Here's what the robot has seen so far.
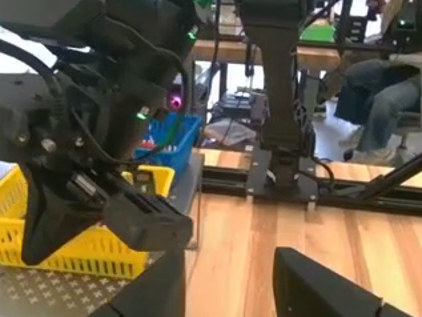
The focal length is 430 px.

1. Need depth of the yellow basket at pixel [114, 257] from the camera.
343 mm
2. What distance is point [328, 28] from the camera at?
2157 mm
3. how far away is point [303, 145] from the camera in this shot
729 mm
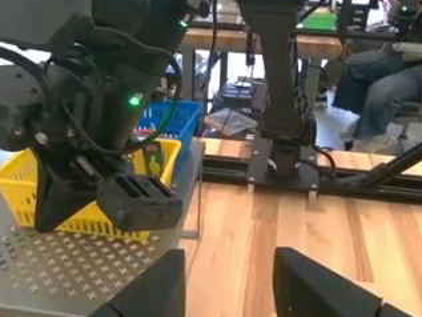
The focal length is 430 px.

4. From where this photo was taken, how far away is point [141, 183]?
283 mm
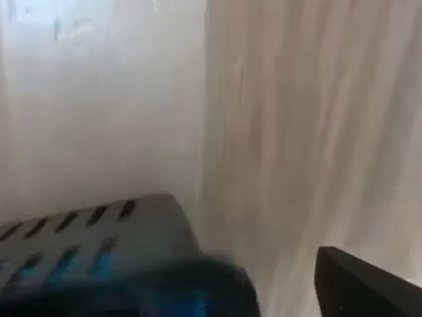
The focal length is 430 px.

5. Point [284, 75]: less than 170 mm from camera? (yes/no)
yes
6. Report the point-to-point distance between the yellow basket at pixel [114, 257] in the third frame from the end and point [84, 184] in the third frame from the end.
94 mm
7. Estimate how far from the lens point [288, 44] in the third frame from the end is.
540 mm
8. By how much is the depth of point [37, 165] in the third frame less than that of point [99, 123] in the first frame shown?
156 mm
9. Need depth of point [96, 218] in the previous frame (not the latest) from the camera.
377 mm
